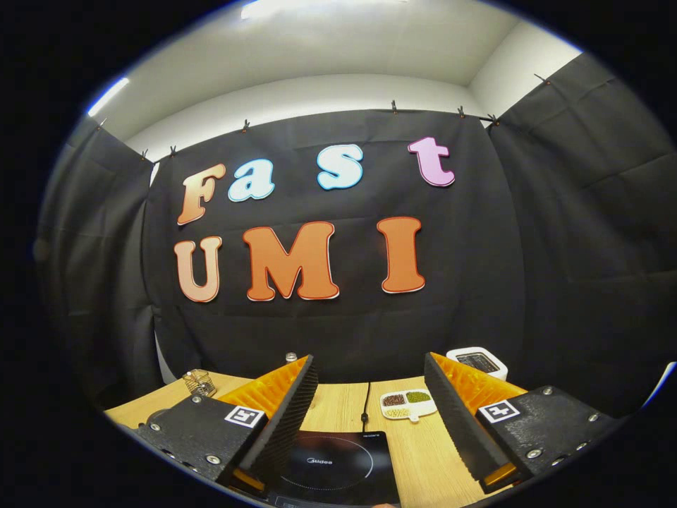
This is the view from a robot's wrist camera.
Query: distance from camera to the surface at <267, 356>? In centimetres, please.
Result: 80.0 cm
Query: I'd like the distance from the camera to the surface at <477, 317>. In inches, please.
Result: 28.5 in
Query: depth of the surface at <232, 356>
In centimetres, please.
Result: 80.8 cm
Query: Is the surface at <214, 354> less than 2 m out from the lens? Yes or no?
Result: Yes
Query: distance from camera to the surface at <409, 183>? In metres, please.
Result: 0.829 m
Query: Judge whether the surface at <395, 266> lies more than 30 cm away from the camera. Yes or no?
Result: Yes
